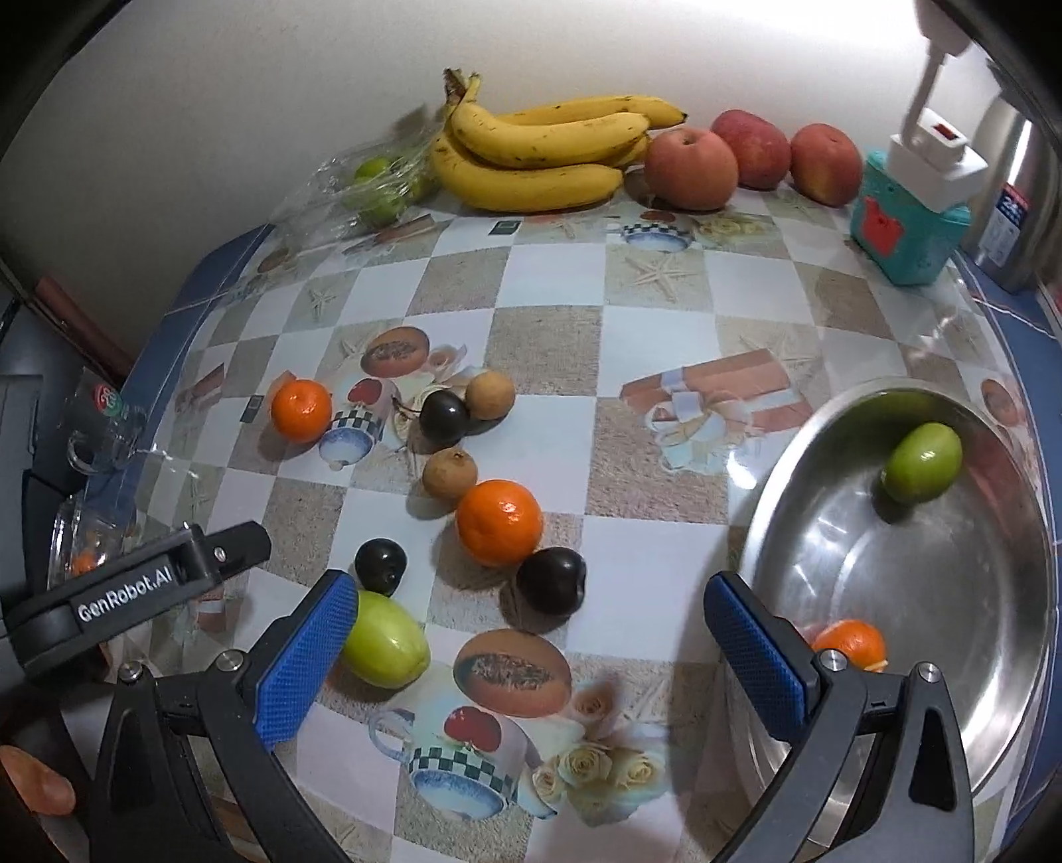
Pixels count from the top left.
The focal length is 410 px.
> What's the grasp width for the large orange at (499, 516)? Roughly is fine.
Around 36 millimetres
> Say how far the large orange at (499, 516) is from the green pear-shaped fruit at (385, 648). Roughly is fine.
Around 73 millimetres
